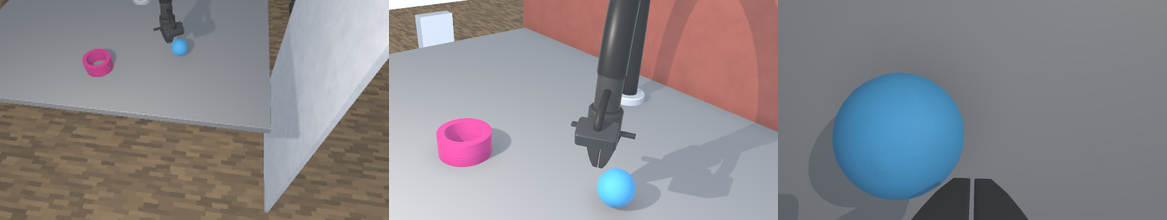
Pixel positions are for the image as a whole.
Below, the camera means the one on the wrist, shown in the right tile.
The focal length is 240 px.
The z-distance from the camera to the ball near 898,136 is 3.9in.
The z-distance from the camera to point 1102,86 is 6.3in.
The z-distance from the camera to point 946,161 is 4.5in.
